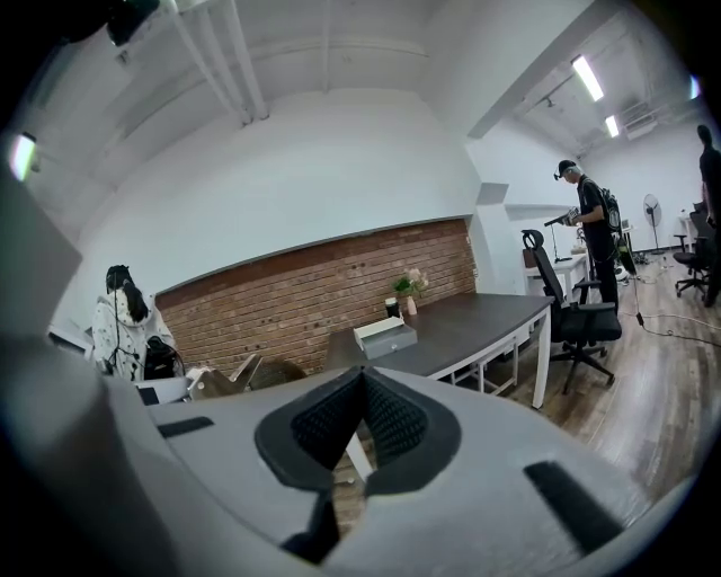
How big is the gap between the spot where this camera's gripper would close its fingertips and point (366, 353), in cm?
61.5

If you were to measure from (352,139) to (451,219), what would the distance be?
1099 millimetres

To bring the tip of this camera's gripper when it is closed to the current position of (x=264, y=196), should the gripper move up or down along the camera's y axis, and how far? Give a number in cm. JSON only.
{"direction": "up", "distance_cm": 68.9}

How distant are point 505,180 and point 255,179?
209.6 cm

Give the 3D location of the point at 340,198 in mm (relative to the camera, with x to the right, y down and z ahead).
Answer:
(-160, -606, 1136)

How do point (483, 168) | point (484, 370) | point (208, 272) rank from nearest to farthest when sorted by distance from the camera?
point (208, 272) < point (483, 168) < point (484, 370)

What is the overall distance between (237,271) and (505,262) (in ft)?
7.43

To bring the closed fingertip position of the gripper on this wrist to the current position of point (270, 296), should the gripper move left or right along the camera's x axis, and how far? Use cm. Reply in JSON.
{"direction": "left", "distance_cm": 68.7}

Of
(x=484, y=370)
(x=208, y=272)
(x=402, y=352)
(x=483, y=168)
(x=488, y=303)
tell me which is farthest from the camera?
(x=484, y=370)

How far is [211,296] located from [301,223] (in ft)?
3.17

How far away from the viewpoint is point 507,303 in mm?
784

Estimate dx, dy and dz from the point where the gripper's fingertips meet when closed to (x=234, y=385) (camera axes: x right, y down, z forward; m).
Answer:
(-0.159, 0.080, 0.063)

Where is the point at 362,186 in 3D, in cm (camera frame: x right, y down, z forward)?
(-0.7, -72.0, 115.9)

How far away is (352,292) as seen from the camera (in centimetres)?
126.9

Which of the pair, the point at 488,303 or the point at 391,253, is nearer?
the point at 488,303

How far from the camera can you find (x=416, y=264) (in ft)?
4.42

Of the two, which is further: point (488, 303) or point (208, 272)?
point (208, 272)

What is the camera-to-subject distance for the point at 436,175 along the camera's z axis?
1.25 meters

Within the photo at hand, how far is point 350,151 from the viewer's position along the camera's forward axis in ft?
3.79

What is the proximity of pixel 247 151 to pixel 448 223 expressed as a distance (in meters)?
1.87

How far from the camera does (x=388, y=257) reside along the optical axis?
1.32 m

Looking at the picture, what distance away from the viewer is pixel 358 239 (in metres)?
1.29

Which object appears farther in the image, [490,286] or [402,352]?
[490,286]

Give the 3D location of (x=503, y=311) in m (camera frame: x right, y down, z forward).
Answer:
(0.713, 0.143, 0.718)

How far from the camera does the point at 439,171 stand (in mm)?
1250

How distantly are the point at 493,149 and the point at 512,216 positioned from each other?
2.502 ft

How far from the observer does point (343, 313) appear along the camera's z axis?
4.115 ft
